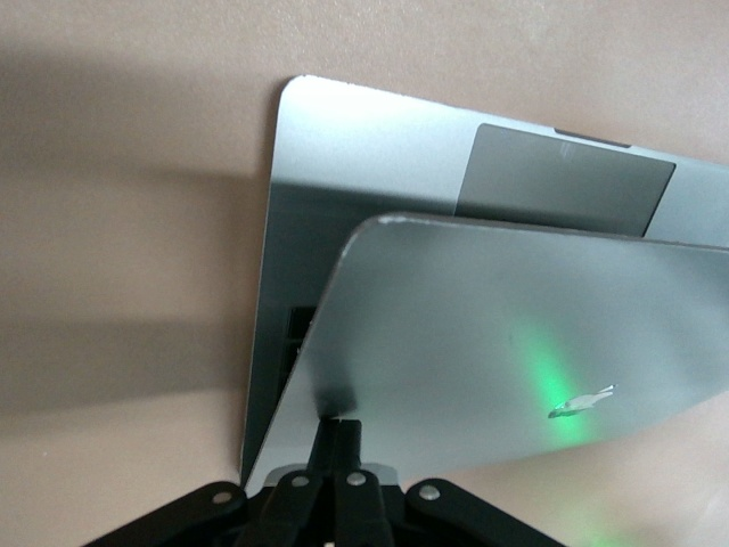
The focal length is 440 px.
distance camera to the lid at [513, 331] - 6.7 inches
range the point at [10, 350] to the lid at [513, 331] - 7.5 inches
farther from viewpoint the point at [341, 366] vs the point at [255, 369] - The point at [255, 369]
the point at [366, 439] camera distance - 7.9 inches
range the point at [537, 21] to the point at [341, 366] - 6.4 inches
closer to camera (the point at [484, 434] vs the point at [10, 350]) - The point at [10, 350]
